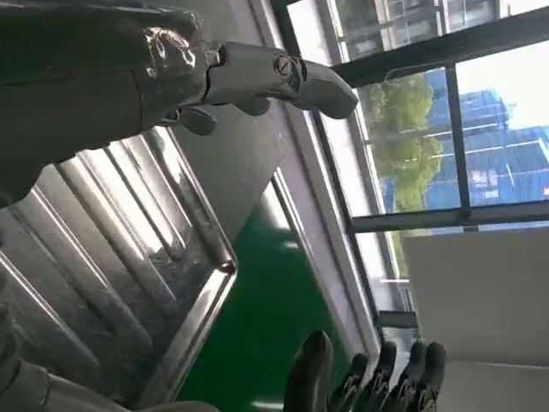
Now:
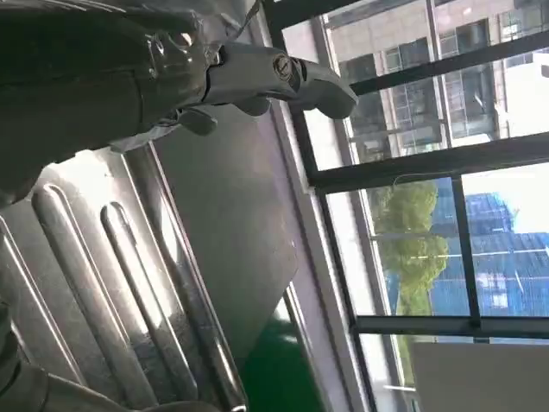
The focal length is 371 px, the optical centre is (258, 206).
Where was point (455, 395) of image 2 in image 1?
[445, 283]
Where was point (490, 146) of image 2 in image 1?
[486, 29]
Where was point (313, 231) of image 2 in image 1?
[306, 139]
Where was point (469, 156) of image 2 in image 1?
[464, 42]
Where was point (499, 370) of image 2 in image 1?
[486, 258]
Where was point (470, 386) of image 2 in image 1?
[458, 275]
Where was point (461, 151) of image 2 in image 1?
[455, 37]
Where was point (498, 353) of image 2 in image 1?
[486, 243]
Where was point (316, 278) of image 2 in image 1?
[311, 186]
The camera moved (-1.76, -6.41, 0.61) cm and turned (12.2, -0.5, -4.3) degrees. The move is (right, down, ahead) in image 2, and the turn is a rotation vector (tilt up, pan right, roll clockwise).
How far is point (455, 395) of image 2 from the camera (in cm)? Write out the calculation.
Match in image 1: (445, 283)
Lens distortion: small
With the camera's turn undone = (445, 283) rotated by (-12.2, 0.5, 4.3) degrees = (454, 387)
Disparity in y = 387 - 395 = -8 px, too small to triangulate
Depth by eye ≈ 255.6 cm
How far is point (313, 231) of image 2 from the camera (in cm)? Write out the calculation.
Match in image 1: (306, 139)
Lens distortion: small
With the camera's turn undone = (306, 139) rotated by (-12.2, 0.5, 4.3) degrees = (310, 222)
Disparity in y = 222 - 231 = -9 px, too small to triangulate
Depth by eye ≈ 247.7 cm
